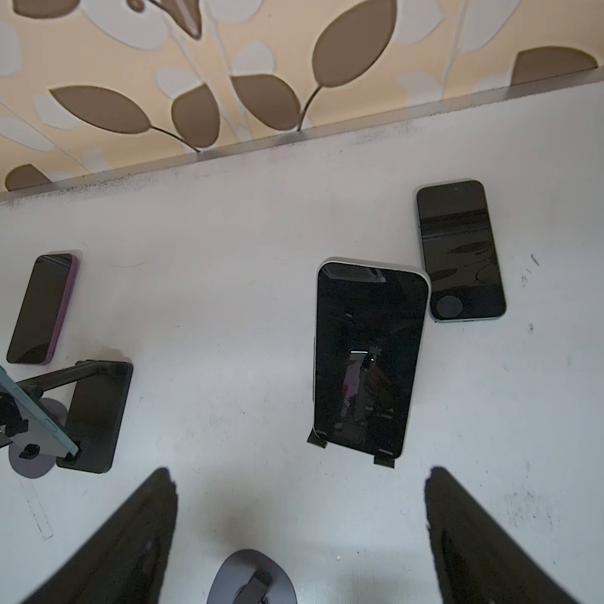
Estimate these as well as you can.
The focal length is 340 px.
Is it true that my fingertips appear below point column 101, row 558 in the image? Nope.
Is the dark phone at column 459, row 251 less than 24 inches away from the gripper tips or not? yep
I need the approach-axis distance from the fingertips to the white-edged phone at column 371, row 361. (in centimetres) About 13 centimetres.
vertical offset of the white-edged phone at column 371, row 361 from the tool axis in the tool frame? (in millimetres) It's 57 millimetres down.
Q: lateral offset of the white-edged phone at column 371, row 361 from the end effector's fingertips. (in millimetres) I'd say 51 millimetres right.
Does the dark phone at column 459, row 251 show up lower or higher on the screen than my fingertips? The dark phone at column 459, row 251 is higher in the picture.
